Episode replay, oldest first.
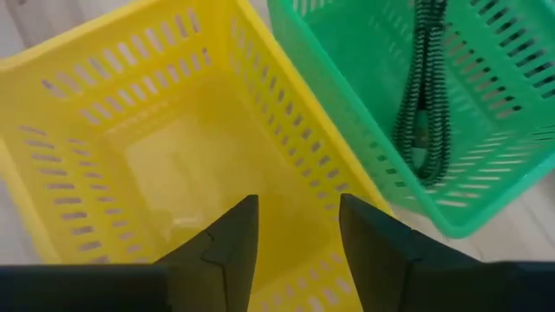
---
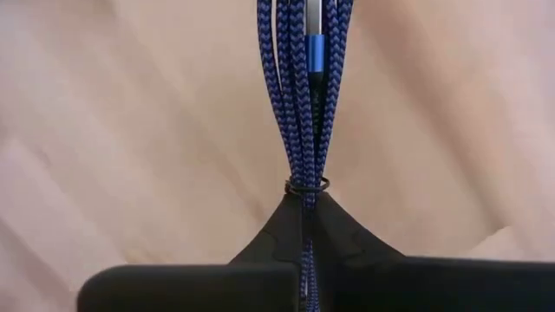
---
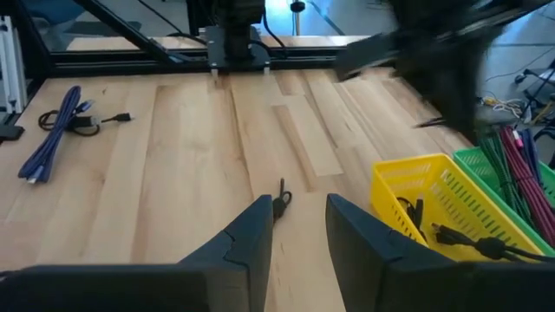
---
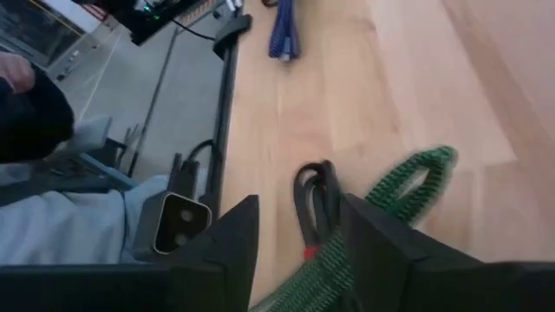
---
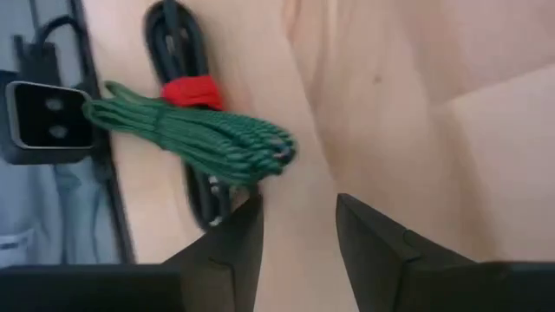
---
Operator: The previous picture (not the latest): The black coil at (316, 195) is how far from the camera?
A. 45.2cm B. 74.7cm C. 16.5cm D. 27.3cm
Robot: C
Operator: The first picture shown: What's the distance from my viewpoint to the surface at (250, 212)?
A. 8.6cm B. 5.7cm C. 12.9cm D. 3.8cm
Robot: A
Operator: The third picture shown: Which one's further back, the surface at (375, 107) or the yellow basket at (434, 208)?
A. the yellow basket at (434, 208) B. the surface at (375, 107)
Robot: B
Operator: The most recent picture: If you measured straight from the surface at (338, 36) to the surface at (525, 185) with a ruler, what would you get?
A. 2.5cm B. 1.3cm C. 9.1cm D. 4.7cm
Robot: C
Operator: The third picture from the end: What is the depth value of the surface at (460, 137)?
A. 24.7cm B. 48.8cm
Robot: B
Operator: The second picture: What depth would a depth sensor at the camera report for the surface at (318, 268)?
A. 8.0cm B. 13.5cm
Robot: A
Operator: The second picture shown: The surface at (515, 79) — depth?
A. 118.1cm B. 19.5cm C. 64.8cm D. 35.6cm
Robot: B
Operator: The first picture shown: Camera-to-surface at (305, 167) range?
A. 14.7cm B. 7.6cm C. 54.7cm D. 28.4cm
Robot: A
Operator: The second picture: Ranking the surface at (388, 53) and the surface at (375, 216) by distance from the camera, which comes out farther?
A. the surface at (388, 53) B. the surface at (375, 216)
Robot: B
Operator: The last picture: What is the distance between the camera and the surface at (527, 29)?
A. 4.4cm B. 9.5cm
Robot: B
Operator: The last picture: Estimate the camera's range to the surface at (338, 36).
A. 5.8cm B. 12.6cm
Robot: B
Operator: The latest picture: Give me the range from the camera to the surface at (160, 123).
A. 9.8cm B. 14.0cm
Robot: B
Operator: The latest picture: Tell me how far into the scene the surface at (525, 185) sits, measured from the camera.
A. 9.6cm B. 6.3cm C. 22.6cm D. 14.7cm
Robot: A
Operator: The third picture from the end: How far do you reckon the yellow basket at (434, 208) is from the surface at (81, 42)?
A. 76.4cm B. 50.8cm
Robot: A
